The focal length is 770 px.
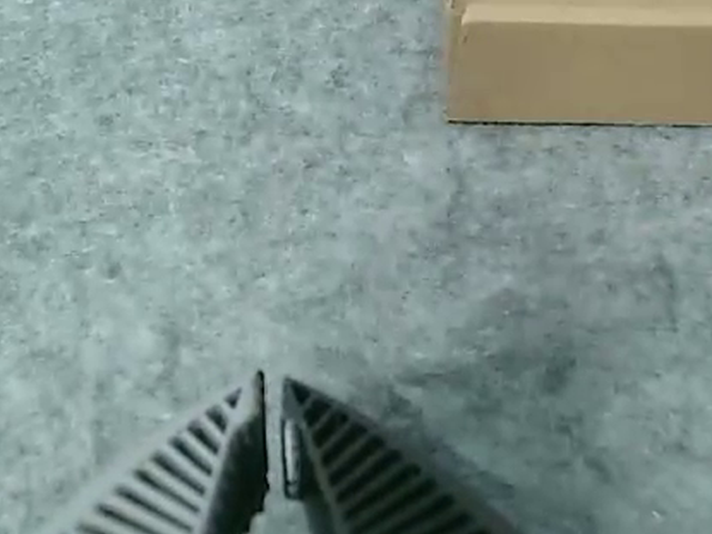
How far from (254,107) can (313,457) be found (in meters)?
0.14

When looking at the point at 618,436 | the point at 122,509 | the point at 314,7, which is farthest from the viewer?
the point at 314,7

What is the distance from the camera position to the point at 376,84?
231mm

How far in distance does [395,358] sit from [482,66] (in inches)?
3.26

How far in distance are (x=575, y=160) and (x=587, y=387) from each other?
0.223 ft

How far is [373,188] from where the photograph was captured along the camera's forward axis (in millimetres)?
214

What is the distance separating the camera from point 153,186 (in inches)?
8.41

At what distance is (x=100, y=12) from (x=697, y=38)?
0.584 ft

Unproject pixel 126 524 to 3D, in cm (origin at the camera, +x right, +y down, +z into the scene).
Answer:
(-2.7, 3.0, 9.2)

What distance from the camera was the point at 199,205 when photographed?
0.21 meters

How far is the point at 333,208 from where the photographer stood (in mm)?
210

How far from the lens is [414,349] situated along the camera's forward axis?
0.19 m

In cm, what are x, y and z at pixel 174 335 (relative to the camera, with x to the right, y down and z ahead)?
(-4.5, 1.7, 19.2)

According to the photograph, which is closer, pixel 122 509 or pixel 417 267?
pixel 122 509

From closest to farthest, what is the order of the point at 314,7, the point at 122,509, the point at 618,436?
the point at 122,509 < the point at 618,436 < the point at 314,7

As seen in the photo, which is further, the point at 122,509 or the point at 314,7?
the point at 314,7

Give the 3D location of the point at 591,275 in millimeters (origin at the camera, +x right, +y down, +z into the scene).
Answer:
(61, 2, 201)

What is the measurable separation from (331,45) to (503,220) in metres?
0.08

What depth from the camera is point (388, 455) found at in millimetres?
108

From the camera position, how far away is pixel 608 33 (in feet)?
0.65

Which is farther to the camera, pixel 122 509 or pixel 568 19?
pixel 568 19

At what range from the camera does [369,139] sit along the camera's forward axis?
22.2 cm

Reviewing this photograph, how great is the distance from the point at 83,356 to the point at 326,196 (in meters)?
0.07
